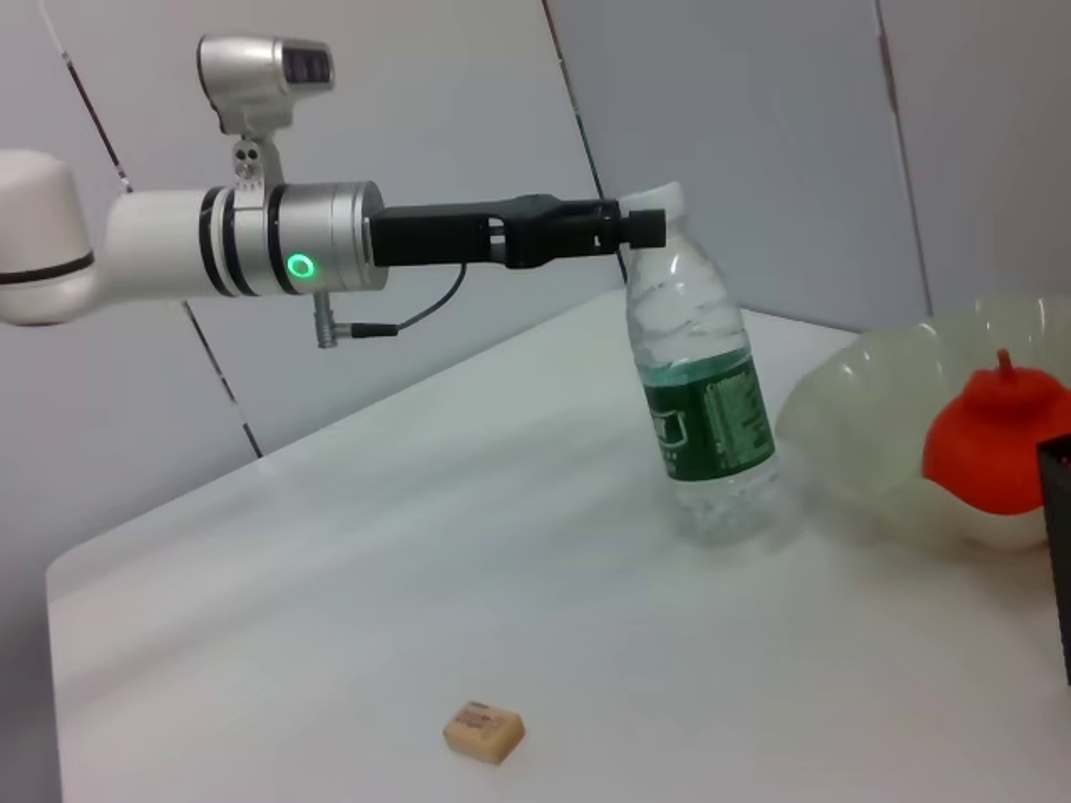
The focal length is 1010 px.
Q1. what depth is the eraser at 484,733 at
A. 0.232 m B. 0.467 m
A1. B

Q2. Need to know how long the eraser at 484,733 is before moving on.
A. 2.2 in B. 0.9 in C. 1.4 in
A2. C

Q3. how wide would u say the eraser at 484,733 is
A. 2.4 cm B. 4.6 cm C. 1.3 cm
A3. A

